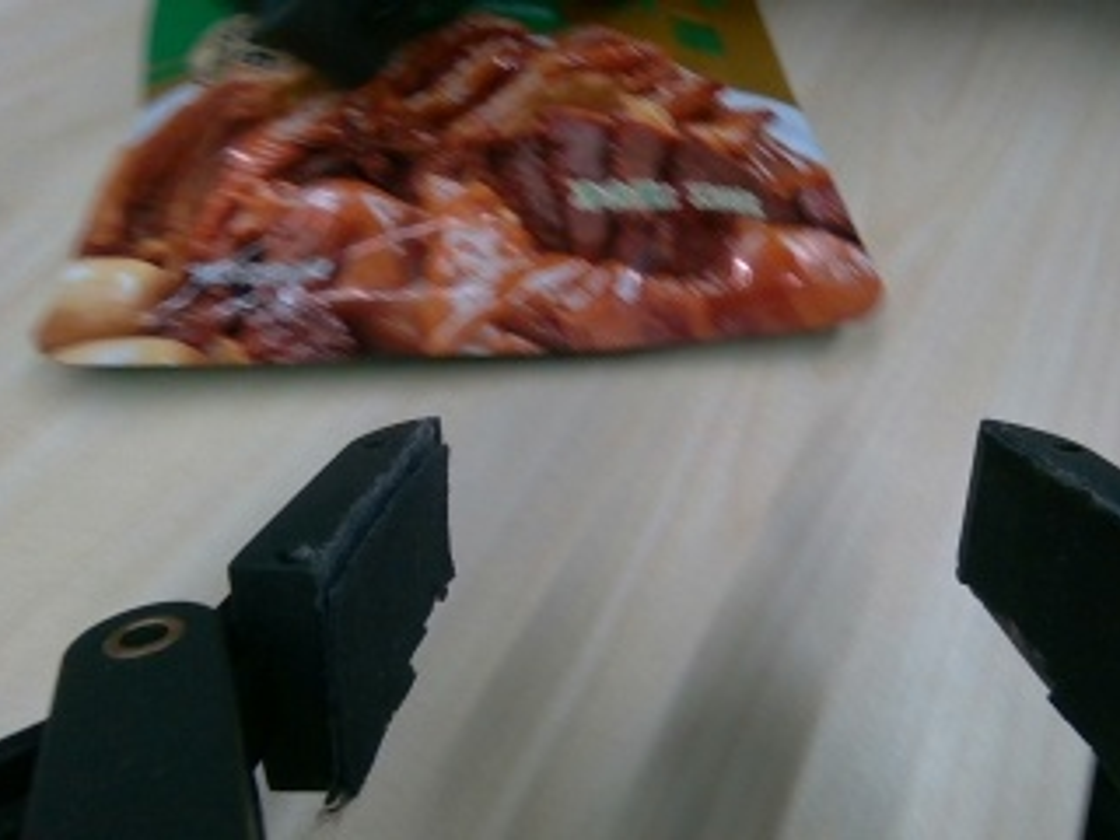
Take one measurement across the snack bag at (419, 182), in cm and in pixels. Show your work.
Actual span: about 15.9 cm
Endpoints: (103, 182), (831, 182)
Apparent span = 831 - 103 = 728 px
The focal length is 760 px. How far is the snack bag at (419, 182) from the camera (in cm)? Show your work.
Distance = focal length * actual span / apparent span = 760 * 15.9 / 728 = 16.6 cm
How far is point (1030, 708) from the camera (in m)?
0.129
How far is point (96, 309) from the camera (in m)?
0.140
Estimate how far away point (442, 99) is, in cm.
17.3
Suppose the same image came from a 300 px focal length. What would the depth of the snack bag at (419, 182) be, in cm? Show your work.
Distance = focal length * actual span / apparent span = 300 * 15.9 / 728 = 6.6 cm
